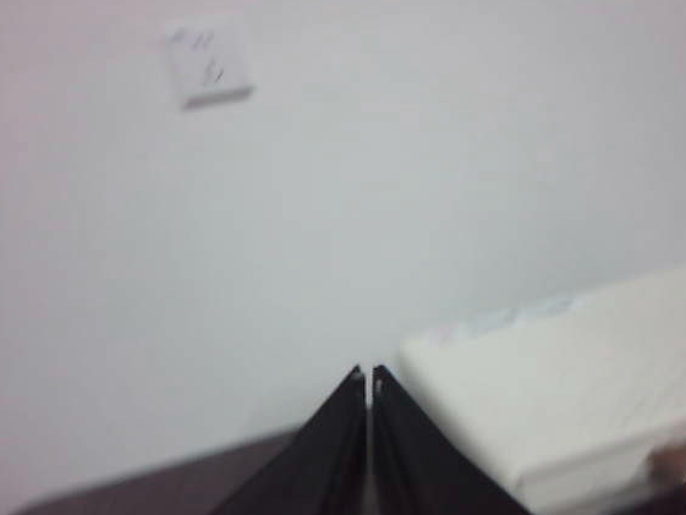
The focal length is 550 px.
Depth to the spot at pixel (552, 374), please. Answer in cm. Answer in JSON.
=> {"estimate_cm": 36.3}
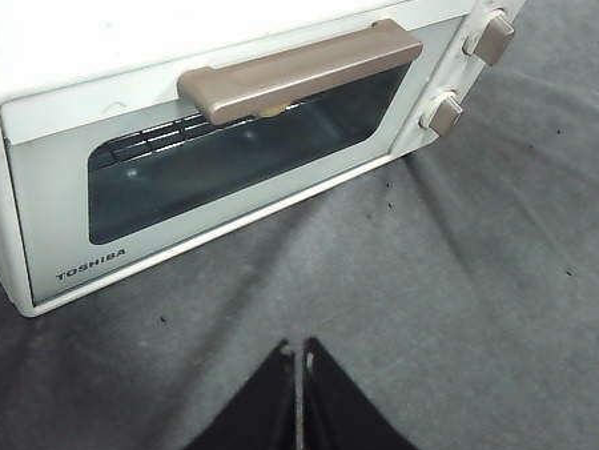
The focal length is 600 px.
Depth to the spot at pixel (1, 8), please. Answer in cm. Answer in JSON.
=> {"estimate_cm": 24.0}
